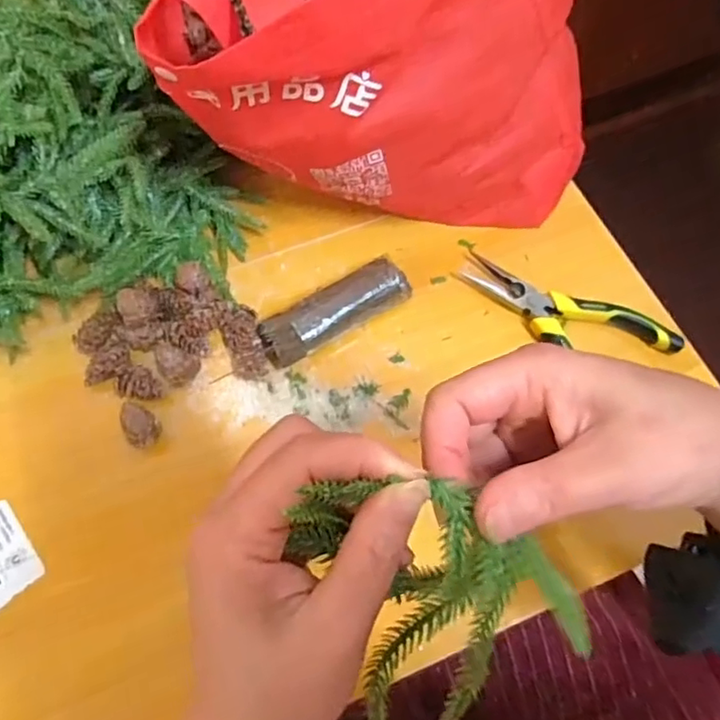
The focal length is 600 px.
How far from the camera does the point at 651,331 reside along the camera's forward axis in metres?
0.43

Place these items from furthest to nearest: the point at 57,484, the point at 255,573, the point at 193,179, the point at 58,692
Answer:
the point at 193,179 → the point at 57,484 → the point at 58,692 → the point at 255,573

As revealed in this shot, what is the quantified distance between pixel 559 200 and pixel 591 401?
0.32 metres

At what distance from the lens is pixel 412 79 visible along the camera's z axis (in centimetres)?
33.3

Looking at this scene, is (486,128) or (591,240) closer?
(486,128)

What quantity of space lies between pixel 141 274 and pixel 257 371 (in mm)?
112

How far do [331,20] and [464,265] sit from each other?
0.760 ft

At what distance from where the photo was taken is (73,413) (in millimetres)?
419

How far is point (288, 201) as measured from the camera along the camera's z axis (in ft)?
1.60

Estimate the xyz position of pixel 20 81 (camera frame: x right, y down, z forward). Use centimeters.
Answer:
(-21.3, -17.4, 35.3)

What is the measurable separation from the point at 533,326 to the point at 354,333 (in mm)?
130

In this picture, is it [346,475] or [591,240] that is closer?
[346,475]

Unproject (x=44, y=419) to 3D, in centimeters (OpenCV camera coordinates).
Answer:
(-22.2, 4.1, 41.7)

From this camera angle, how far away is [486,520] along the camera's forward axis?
0.613ft

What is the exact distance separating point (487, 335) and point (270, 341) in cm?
15.9

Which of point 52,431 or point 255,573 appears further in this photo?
point 52,431

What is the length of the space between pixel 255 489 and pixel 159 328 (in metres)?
0.27

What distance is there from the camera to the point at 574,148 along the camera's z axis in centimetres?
47.0

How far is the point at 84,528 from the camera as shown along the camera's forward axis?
396 millimetres

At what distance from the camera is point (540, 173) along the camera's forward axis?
0.45 m

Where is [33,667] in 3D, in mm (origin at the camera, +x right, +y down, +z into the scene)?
(-197, 184, 368)

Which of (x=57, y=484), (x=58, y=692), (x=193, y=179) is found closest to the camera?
(x=58, y=692)

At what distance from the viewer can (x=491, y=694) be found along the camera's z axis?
409 mm
